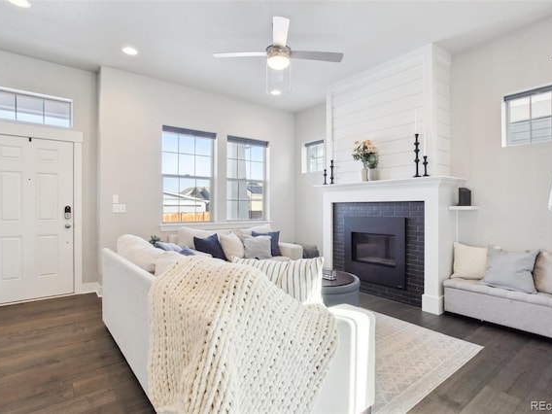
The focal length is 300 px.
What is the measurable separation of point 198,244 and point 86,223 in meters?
1.59

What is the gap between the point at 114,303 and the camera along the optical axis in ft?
8.23

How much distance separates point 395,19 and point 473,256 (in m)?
2.63

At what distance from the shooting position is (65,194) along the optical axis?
406 centimetres

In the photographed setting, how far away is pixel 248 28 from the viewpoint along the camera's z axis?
314 cm

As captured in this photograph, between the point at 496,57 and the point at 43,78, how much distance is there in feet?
17.9

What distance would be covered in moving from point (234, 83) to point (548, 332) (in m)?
4.64

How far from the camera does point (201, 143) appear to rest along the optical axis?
5.01 m

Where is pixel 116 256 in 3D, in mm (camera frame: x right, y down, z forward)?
(-1323, 407, 2534)

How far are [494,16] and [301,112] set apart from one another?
11.0 ft

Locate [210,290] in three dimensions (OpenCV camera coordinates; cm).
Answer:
(-25, 32, 116)

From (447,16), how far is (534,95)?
49.5 inches

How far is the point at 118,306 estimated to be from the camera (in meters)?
2.38

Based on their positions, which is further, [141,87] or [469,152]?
[141,87]

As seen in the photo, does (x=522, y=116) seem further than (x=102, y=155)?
No

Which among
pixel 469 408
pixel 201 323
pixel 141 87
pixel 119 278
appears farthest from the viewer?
pixel 141 87

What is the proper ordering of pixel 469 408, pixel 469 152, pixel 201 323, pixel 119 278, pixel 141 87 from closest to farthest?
1. pixel 201 323
2. pixel 469 408
3. pixel 119 278
4. pixel 469 152
5. pixel 141 87

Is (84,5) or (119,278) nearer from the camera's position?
(119,278)

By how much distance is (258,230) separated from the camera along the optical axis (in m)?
4.88

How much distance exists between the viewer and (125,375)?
213 cm

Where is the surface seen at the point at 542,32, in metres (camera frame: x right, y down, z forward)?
(2.67, -1.74, 2.96)

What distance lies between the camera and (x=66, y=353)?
2.46 m

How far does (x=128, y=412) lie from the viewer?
1754 mm
